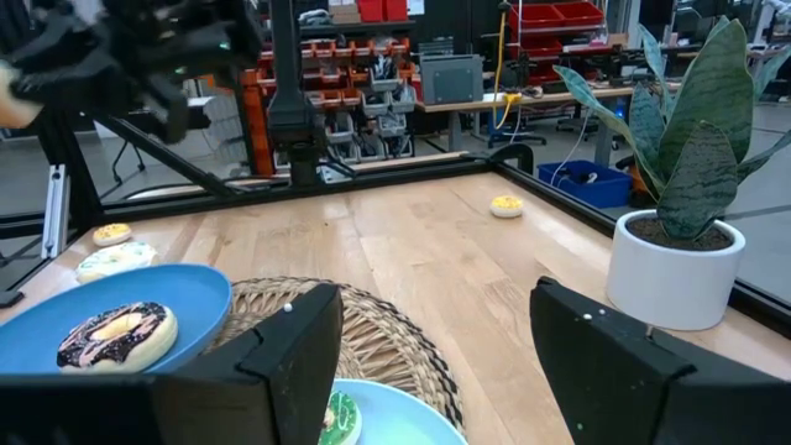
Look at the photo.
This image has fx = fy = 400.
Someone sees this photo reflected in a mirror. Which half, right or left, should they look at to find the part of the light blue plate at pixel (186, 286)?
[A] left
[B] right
B
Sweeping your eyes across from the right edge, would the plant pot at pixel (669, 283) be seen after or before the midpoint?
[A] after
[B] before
B
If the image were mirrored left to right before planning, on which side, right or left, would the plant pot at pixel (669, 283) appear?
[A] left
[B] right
A
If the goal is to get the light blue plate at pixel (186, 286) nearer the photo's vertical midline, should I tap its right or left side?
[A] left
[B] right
A
